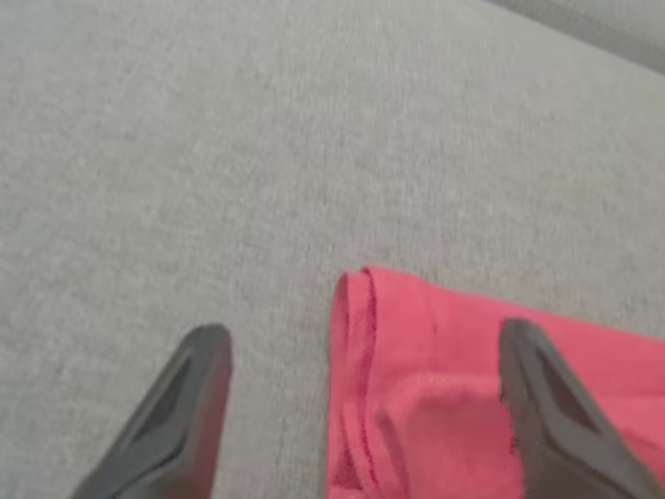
Q1. In the actual world, point [425, 92] is how far from point [434, 40]? Measure in cm. No need to be exact. Answer in JSON.
A1. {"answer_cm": 5}

Q2. What is the true 3D distance from point [429, 71] to point [185, 105]? Measure in cm. No need to be exact. Answer in JSON.
A2. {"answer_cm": 11}

Q3. Compute the depth of point [185, 105] in camera coordinates. Measure in cm. No need to be exact. Answer in JSON.
A3. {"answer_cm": 23}

Q4. Is point [434, 40] in excess of 60 cm from the lens? Answer in JSON.
A4. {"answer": false}

Q5. Please tell me whether point [244, 130] or point [429, 71] is farther from the camera. Answer in JSON.
A5. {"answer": "point [429, 71]"}

Q6. Depth of point [235, 430] from the viewer? Measure in cm. No need to be exact. Answer in JSON.
A6. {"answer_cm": 16}

Q7. Not the pixel distance, the real one: how far is point [244, 130] from point [302, 163]? Measure in cm. No need to be exact. Answer in JSON.
A7. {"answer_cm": 2}

Q8. At what distance from the camera does point [302, 163] appear? Measure in cm. No need to be exact. Answer in JSON.
A8. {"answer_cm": 23}

